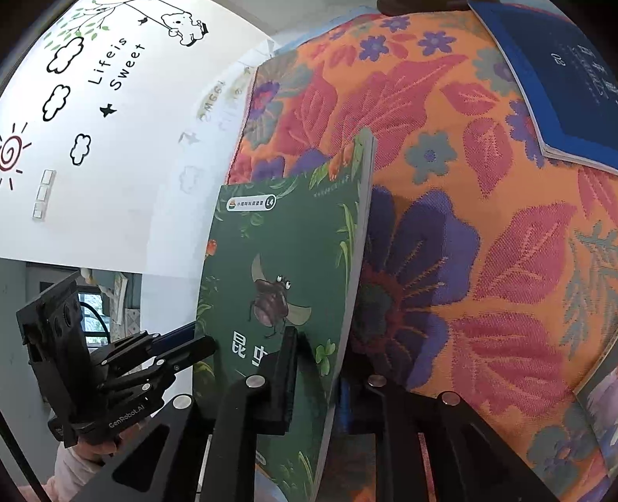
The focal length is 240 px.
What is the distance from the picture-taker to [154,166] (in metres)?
1.099

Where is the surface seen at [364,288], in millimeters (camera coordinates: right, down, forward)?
(35, 24, 150)

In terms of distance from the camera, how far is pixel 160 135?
3.533 feet

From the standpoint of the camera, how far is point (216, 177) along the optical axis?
0.319 metres

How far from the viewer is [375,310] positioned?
14.3 cm

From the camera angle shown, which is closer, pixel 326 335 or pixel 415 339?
pixel 326 335

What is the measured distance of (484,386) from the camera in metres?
0.094

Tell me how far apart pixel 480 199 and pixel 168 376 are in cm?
27.5

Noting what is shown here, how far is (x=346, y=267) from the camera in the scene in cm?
10.2

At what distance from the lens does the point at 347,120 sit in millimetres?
179

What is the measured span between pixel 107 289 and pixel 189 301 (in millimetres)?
1423

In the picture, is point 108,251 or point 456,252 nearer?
point 456,252

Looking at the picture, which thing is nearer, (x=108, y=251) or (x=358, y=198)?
(x=358, y=198)

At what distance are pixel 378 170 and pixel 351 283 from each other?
0.096m

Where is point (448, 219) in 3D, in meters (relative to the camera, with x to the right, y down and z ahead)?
(0.082, -0.020, 0.125)

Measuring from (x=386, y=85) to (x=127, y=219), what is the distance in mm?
1383

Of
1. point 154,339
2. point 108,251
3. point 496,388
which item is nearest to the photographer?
point 496,388

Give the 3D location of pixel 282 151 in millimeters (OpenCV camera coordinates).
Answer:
(-26, -98, 223)

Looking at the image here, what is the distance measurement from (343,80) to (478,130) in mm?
133

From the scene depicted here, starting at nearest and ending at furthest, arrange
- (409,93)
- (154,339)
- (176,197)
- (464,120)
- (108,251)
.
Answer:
(464,120) → (409,93) → (154,339) → (176,197) → (108,251)

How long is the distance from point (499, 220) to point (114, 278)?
68.15 inches

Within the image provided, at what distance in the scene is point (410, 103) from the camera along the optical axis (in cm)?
14.7

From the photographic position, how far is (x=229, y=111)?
0.355 meters
